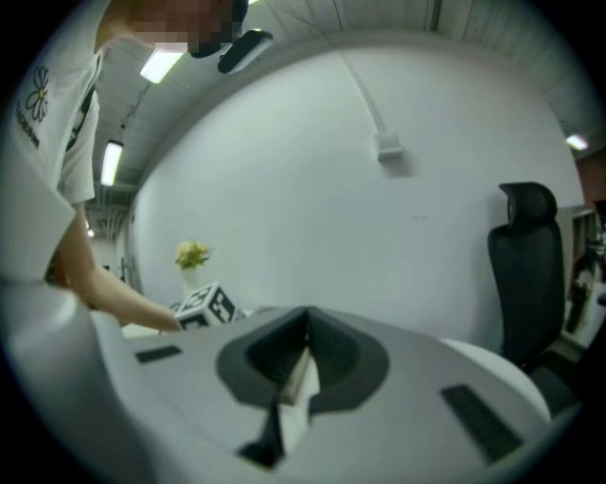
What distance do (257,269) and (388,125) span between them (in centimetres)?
81.4

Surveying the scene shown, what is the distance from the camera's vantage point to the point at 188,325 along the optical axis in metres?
0.149

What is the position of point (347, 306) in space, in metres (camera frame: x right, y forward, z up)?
(0.149, 0.479, -0.253)

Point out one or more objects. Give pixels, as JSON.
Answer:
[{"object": "chair", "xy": [525, 250]}]

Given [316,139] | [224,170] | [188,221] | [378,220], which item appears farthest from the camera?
[188,221]

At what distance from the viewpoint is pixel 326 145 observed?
1.652 feet

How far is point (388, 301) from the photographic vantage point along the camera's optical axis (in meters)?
0.435

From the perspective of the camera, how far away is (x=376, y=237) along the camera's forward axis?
0.452 meters

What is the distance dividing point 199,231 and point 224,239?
0.256 metres

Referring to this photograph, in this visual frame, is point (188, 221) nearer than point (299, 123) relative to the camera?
No

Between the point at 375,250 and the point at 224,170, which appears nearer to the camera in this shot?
the point at 375,250

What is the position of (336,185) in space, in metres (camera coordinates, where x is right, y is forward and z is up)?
(0.107, 0.493, 0.187)

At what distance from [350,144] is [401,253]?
17.31 inches

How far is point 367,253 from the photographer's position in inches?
18.13

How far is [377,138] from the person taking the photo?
0.402 m

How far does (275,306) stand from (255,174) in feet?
1.978

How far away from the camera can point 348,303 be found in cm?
47.8

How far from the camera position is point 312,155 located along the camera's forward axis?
0.521 meters
